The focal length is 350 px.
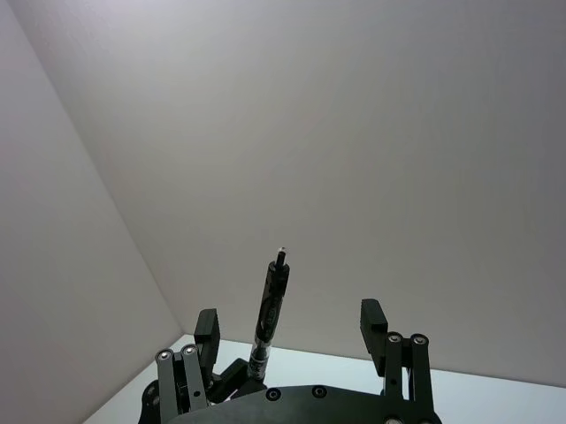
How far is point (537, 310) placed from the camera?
0.422 m

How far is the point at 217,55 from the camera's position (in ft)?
1.710

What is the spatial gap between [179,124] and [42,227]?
1.292ft

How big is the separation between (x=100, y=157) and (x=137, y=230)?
0.645 ft

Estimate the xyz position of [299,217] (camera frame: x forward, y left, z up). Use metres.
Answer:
(0.571, -0.030, -0.009)

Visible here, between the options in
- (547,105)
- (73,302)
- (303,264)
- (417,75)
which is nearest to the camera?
(547,105)

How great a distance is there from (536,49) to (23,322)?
3.050ft

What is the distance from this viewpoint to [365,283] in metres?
0.553

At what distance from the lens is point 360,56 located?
0.412 metres

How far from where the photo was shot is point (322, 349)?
26.75 inches

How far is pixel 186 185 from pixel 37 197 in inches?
13.09

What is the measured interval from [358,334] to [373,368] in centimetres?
6.3

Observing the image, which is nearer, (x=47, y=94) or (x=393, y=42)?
(x=393, y=42)

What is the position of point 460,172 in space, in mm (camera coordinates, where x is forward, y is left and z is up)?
(405, -209, 47)

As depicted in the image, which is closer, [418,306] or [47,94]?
[418,306]

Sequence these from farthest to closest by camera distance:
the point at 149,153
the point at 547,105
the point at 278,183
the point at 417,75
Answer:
the point at 149,153
the point at 278,183
the point at 417,75
the point at 547,105

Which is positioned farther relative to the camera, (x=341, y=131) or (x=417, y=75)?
(x=341, y=131)

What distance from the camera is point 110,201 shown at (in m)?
0.849

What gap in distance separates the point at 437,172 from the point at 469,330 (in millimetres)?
238

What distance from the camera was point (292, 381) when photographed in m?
0.650

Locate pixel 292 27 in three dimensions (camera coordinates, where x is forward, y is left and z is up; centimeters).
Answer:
(44.3, -1.4, 23.6)

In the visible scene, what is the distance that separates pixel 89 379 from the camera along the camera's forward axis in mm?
786

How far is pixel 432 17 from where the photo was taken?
0.356 meters
